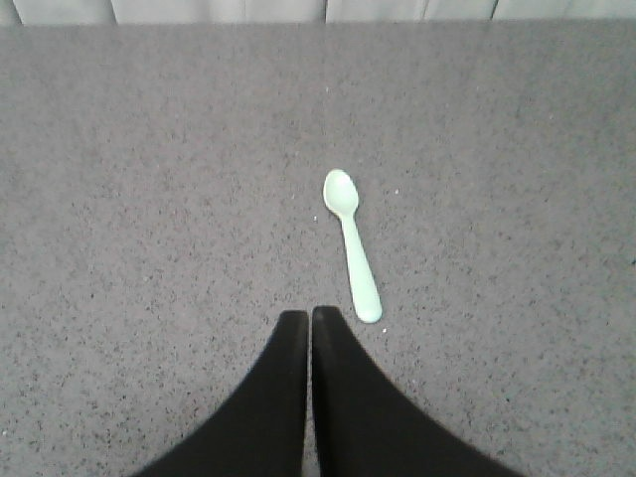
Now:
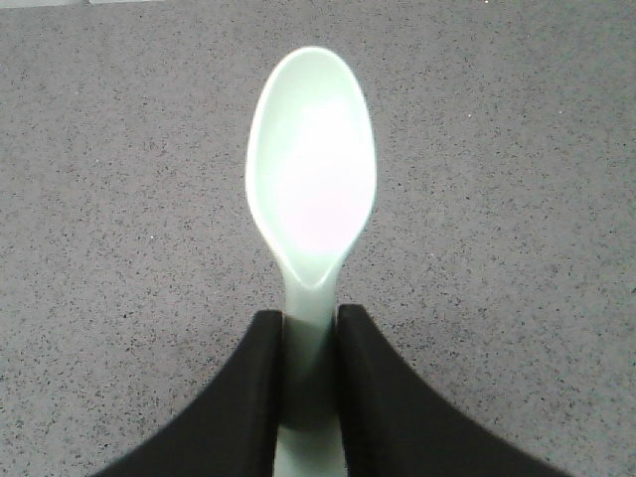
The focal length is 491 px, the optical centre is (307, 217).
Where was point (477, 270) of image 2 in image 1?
[485, 244]
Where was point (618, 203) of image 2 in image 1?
[611, 189]
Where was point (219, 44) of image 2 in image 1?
[236, 53]
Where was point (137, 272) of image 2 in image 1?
[158, 242]
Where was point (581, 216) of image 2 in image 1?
[578, 199]
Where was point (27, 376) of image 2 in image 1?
[45, 333]
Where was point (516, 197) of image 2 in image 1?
[517, 183]
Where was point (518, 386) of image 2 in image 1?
[531, 345]
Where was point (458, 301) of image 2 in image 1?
[469, 270]
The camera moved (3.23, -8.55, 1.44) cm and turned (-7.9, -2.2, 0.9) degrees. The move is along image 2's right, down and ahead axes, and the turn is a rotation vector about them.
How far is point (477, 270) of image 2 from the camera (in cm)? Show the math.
Same point in image 1: (485, 244)
Lens distortion: small
Corrected for the turn = (485, 244) rotated by (7.9, 2.2, -0.9) degrees = (507, 173)
Parallax in y = 173 − 270 = -97 px
Pixels from centre = 173 − 217 = -44 px
Depth = (focal length × move down − pixels from centre × move ahead) / parallax = (491 × (-8.55) − (-44) × 1.44) / (-97) = (-4198.05 − (-63.36)) / (-97) = -4134.69 / (-97) = 42.6 cm
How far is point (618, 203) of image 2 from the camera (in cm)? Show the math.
Same point in image 1: (611, 189)
Lens distortion: small
Corrected for the turn = (611, 189) rotated by (7.9, 2.2, -0.9) degrees = (643, 113)
Parallax in y = 113 − 203 = -90 px
Pixels from centre = 113 − 217 = -104 px
Depth = (focal length × move down − pixels from centre × move ahead) / parallax = (491 × (-8.55) − (-104) × 1.44) / (-90) = (-4198.05 − (-149.76)) / (-90) = -4048.29 / (-90) = 45.0 cm
